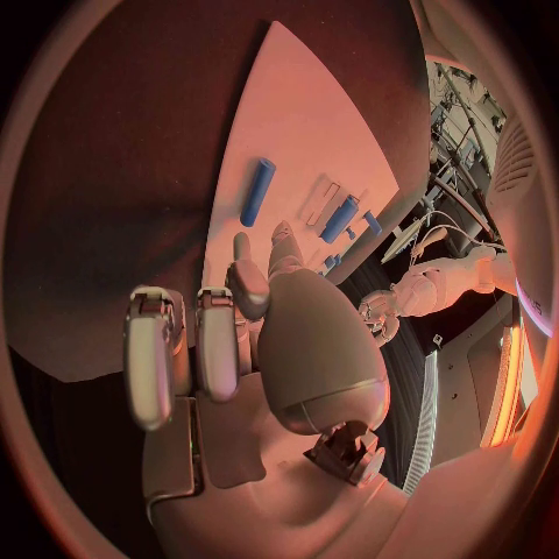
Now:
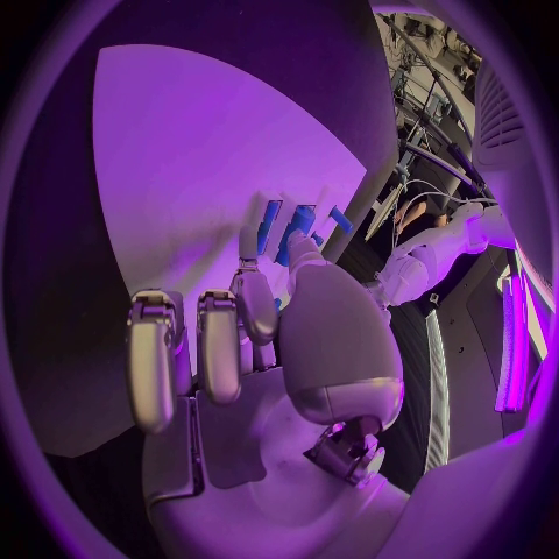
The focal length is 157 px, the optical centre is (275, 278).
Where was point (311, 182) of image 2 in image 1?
[358, 181]
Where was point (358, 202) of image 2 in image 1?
[386, 215]
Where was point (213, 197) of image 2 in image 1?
[299, 160]
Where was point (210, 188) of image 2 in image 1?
[300, 152]
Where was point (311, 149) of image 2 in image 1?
[364, 155]
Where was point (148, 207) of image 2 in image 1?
[260, 142]
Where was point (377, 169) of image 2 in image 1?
[407, 193]
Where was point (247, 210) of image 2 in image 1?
[314, 182]
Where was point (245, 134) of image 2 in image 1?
[331, 126]
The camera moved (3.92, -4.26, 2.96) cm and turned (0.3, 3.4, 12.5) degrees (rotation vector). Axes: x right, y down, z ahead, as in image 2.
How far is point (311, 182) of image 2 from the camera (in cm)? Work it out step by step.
Same point in image 1: (358, 181)
Lens distortion: too large to triangulate
Depth: about 17.2 cm
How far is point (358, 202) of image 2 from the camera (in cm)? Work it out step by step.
Same point in image 1: (386, 215)
Lens distortion: too large to triangulate
Depth: about 37.9 cm
